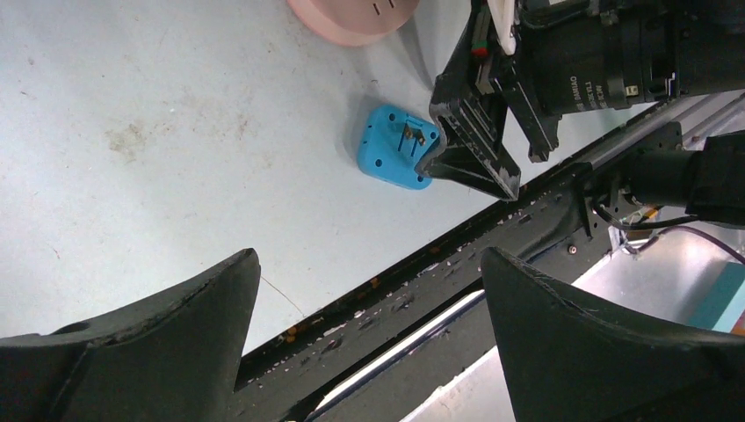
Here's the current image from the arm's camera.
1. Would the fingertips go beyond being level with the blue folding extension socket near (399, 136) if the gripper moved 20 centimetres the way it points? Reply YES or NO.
YES.
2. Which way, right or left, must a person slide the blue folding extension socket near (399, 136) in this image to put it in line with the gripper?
Left.
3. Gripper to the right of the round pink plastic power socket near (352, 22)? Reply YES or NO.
YES.
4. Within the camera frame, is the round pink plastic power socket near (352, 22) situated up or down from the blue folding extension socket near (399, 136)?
Up.
